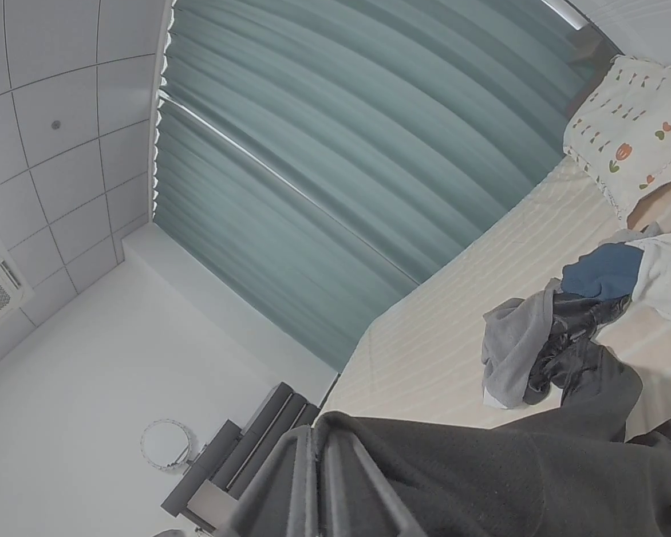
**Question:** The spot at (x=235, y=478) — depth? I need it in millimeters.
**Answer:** 2203

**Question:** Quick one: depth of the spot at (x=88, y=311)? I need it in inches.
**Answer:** 103.1

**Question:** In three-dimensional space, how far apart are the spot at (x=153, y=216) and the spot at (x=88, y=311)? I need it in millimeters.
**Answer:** 1344

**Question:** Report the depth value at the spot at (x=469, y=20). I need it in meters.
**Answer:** 1.082

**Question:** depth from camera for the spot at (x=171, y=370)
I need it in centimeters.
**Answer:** 274.4

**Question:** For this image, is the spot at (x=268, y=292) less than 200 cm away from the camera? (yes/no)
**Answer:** No.

